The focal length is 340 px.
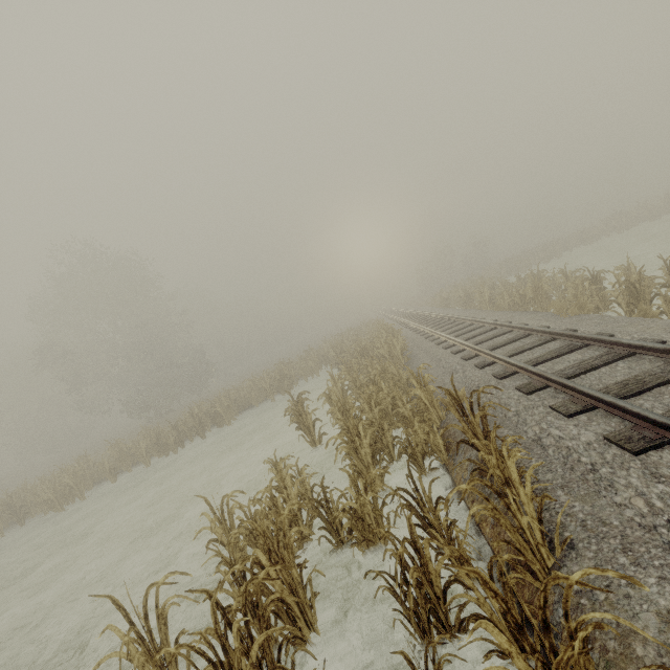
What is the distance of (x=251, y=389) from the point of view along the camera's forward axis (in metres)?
23.0

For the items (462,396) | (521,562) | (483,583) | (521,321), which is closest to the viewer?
(483,583)

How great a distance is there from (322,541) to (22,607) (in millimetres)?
8636

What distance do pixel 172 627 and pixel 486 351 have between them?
887 centimetres

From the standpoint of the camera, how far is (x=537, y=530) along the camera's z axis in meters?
3.18

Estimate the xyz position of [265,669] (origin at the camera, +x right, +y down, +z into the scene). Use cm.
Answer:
(-89, 427, 427)

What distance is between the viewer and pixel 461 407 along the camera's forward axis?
4.72 metres

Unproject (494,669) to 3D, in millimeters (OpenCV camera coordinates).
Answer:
(938, 1965, 1968)

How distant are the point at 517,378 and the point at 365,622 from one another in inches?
206

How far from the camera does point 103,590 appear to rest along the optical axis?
7707 millimetres

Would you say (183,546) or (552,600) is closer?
(552,600)

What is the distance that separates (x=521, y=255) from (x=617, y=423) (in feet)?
113

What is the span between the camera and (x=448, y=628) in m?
3.41

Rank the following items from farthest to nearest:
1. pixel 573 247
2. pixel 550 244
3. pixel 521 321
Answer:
pixel 573 247 → pixel 550 244 → pixel 521 321

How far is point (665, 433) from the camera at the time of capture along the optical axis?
3746 millimetres

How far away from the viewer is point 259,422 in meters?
17.5

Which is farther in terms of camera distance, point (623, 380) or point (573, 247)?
point (573, 247)

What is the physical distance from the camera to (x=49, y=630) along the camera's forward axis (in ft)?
23.1

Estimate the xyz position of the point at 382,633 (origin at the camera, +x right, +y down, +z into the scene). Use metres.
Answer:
(0.58, 3.66, 4.11)

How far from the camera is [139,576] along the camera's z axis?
768cm

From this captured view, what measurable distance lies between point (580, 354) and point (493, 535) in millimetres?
4618

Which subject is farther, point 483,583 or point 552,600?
point 552,600
